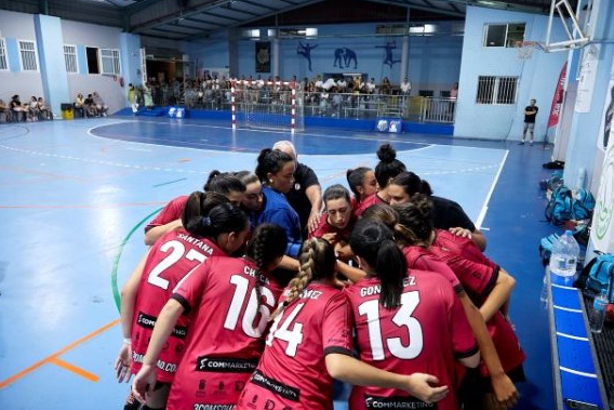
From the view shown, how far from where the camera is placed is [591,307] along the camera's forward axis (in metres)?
4.30

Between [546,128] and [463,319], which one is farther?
[546,128]

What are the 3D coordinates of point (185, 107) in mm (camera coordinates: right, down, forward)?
(-8235, -6596, 29268)

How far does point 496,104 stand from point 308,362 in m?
22.0

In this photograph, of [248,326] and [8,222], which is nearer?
[248,326]

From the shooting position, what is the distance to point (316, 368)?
204cm

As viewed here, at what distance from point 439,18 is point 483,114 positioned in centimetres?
884

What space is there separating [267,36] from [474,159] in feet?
73.8

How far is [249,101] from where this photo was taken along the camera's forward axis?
26117 millimetres

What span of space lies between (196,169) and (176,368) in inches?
410

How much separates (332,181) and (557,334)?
786 centimetres

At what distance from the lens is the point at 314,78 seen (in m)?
31.3

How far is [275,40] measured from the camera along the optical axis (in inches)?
1254

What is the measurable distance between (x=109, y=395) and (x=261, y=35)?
107ft

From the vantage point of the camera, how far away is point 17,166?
41.1 ft

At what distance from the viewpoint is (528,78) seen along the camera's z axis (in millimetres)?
20315

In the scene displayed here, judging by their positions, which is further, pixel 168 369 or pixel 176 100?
pixel 176 100

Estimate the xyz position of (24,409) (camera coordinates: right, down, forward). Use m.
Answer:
(-2.20, 1.59, 3.40)

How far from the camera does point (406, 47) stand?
90.2ft

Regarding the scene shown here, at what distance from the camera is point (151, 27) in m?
29.2

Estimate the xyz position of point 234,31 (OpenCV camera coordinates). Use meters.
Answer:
(-5.65, -13.40, 33.36)

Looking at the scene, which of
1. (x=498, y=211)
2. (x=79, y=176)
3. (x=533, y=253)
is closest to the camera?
(x=533, y=253)

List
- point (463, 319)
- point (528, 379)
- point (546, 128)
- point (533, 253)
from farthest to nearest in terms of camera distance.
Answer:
point (546, 128)
point (533, 253)
point (528, 379)
point (463, 319)
